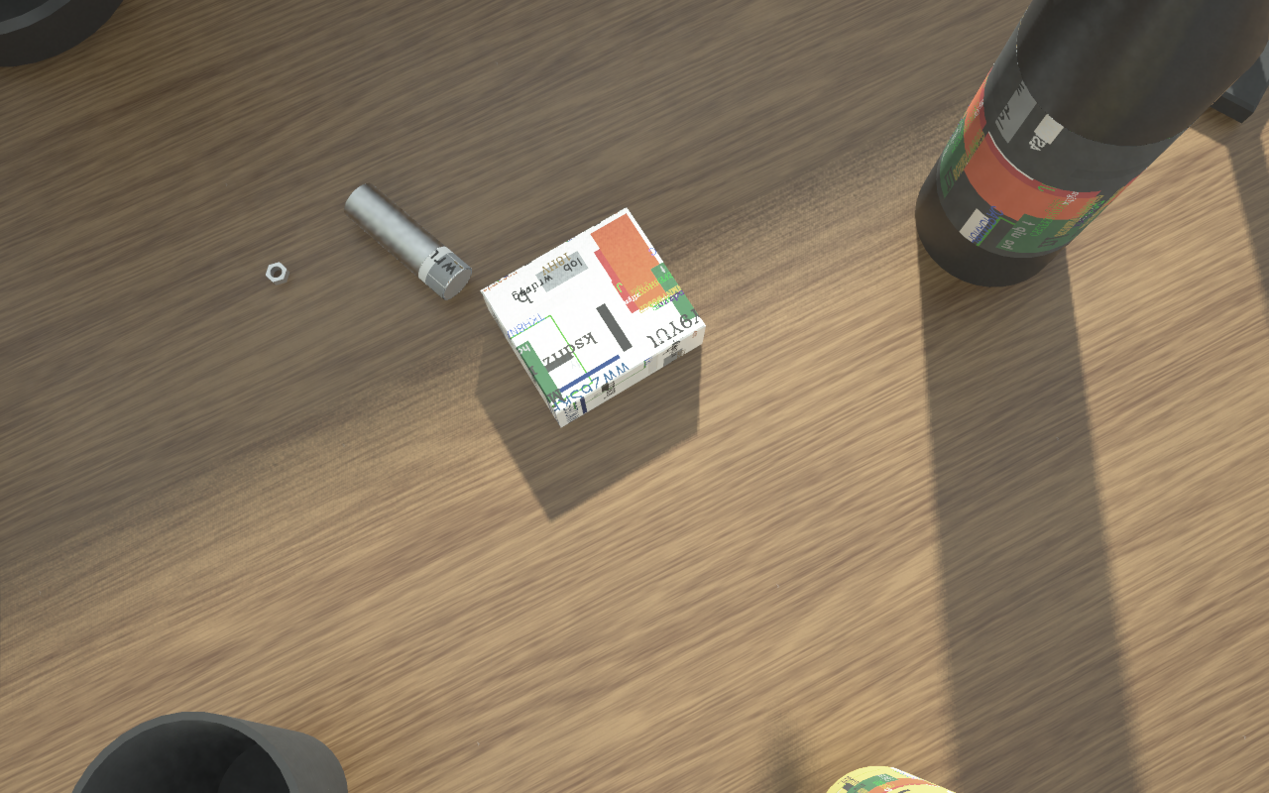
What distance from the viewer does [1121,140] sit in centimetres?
38.1

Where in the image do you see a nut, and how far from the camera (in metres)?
(274, 269), 0.531 metres

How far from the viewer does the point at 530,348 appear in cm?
49.2

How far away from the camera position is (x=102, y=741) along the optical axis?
0.477 metres

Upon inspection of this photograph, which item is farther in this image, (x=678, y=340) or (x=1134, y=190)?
(x=1134, y=190)

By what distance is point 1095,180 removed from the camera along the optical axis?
41.3cm

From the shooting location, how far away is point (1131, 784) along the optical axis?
0.471 metres

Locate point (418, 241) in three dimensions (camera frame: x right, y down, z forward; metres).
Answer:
(-0.107, -0.077, 0.516)

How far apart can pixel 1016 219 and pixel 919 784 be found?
0.792 ft

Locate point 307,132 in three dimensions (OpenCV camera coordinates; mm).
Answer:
(-174, -141, 554)

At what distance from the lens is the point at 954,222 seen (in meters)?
0.494

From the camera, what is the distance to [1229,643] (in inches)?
19.13

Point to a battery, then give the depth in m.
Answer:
(407, 241), 0.516 m

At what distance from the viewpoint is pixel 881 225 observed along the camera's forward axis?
21.22 inches

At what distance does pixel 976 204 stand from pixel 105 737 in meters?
0.466

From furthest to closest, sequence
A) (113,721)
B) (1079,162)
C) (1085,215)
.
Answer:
1. (113,721)
2. (1085,215)
3. (1079,162)

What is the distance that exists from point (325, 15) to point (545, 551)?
1.050ft

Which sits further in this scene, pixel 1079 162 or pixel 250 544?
pixel 250 544

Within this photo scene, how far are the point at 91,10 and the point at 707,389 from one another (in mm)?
385
